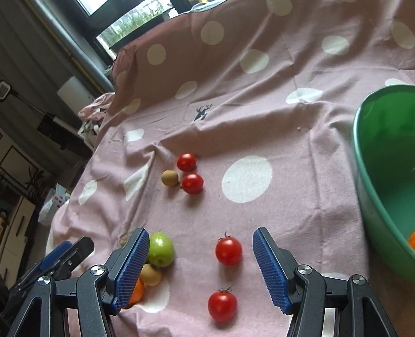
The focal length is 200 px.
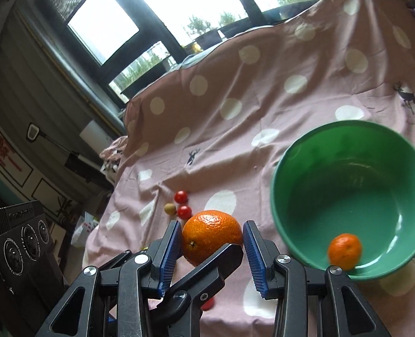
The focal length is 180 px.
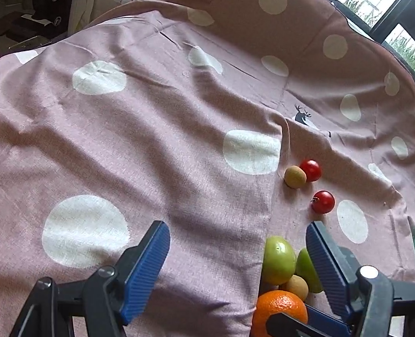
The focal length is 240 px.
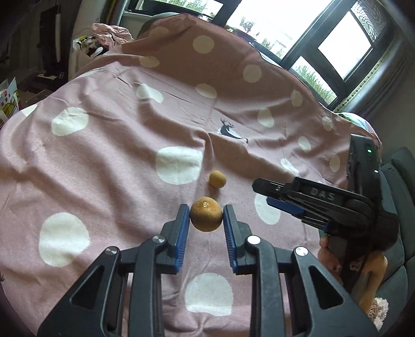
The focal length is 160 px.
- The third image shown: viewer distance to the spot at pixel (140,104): 0.24 metres
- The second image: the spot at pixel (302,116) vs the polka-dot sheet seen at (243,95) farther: The polka-dot sheet seen at (243,95)
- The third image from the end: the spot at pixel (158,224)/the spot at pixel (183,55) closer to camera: The spot at pixel (158,224)
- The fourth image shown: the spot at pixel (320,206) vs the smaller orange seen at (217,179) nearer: The spot at pixel (320,206)
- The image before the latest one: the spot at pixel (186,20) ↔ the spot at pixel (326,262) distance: 0.48 metres
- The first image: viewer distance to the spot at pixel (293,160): 0.23 metres
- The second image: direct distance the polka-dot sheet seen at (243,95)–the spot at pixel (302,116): 0.19 metres
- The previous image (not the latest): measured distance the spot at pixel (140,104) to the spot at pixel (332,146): 0.26 metres
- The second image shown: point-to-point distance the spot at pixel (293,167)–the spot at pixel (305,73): 0.33 metres
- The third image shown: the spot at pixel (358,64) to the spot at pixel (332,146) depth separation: 0.16 metres
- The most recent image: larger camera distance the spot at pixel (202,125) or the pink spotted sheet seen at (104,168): The spot at pixel (202,125)
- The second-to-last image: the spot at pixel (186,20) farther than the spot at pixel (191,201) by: 0.22 metres
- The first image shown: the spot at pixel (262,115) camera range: 0.26 metres
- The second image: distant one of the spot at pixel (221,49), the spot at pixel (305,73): The spot at pixel (221,49)
